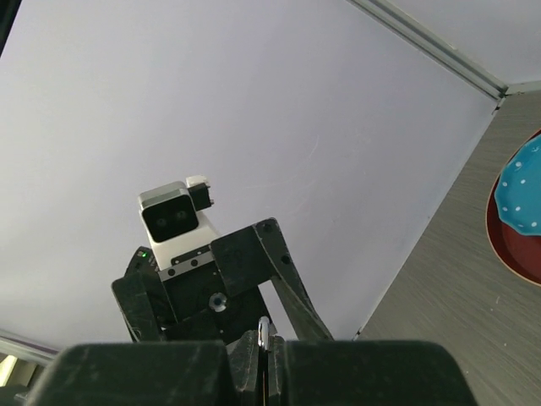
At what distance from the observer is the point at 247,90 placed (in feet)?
2.016

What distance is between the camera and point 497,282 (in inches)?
18.34

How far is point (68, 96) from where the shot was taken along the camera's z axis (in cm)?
56.6

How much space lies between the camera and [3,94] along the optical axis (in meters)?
0.558

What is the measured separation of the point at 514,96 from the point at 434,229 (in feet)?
0.853

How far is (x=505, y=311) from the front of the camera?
1.451ft

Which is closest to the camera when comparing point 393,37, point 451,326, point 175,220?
point 175,220

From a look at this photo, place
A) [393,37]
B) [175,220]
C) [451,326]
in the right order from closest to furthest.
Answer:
[175,220] < [451,326] < [393,37]

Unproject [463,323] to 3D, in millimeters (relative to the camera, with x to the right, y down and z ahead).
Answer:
(285, 180, 487)

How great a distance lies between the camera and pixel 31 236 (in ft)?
2.059

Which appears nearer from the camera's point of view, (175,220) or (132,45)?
(175,220)

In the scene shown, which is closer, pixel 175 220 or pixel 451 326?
pixel 175 220

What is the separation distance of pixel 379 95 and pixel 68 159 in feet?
1.977

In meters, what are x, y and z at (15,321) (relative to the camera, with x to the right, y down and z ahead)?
(-0.521, 0.242, 0.666)

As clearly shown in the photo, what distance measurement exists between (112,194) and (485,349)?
0.657m

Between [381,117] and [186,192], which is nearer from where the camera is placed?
[186,192]

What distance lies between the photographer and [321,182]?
687 mm

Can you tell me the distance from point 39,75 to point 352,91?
0.559 meters

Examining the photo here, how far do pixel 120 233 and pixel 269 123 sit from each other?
14.30 inches

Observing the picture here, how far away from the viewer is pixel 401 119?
0.679m

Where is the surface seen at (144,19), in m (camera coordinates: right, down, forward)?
(-0.215, -0.309, 0.553)

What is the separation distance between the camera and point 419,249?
2.018 feet

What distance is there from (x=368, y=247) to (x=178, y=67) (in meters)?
0.539
